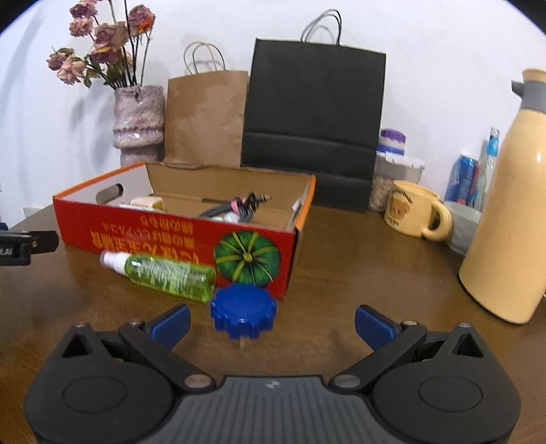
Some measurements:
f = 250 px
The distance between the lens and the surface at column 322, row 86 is 39 centimetres.
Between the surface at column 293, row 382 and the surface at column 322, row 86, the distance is 47 centimetres.
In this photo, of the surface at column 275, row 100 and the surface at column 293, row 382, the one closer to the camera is the surface at column 293, row 382.
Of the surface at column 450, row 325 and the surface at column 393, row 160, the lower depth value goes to the surface at column 450, row 325.
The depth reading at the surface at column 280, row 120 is 43 centimetres.
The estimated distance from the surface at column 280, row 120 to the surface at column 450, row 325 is 42 centimetres.
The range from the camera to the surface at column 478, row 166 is 44 centimetres.
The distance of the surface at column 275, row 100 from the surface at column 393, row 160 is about 25 centimetres.
